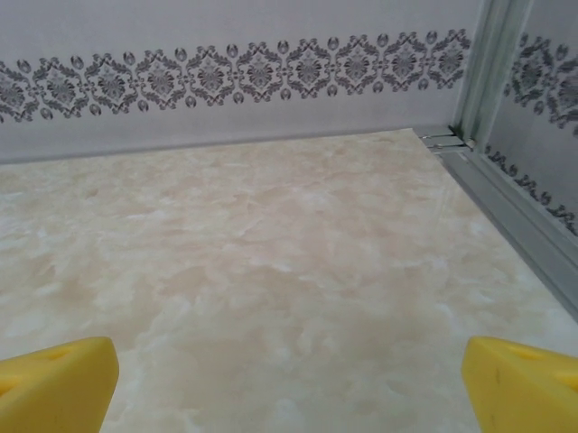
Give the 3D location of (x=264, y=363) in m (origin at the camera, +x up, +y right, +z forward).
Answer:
(-0.103, -0.018, 0.253)

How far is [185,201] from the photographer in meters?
0.420

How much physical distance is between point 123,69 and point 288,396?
0.470 meters

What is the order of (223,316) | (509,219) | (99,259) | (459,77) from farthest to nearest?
1. (459,77)
2. (509,219)
3. (99,259)
4. (223,316)

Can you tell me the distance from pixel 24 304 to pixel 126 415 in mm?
154

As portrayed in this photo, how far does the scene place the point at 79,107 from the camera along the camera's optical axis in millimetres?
510

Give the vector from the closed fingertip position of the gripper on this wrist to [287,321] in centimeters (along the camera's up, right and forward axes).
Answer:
(-4.5, -0.2, 18.7)

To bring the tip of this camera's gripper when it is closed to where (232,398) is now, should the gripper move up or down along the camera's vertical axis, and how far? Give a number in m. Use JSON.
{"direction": "down", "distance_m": 0.083}

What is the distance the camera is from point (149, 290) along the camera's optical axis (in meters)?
0.311

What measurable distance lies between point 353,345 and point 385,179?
24.1 cm

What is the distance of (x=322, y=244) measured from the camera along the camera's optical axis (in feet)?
1.153

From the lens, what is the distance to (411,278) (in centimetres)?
31.4

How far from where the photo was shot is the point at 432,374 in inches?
9.56

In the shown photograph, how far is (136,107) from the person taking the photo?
52.0 cm

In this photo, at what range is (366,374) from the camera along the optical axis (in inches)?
9.60

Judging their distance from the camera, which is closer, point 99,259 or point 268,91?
point 99,259

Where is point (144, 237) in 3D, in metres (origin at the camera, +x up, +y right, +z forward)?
(-0.018, -0.152, 0.370)

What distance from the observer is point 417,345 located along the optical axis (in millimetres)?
261

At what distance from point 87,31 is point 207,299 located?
39.7 centimetres

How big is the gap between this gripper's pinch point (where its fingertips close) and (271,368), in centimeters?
17.2

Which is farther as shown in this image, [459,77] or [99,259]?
[459,77]

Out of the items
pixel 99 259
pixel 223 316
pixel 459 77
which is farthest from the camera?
pixel 459 77

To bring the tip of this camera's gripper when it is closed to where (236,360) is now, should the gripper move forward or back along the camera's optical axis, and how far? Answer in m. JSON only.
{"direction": "forward", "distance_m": 0.163}

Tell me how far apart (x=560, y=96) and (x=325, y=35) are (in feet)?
0.961

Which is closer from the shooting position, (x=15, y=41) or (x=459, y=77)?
(x=15, y=41)

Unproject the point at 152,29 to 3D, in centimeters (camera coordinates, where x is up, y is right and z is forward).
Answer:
(25.0, -17.9, 45.9)

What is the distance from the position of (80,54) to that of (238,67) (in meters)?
0.210
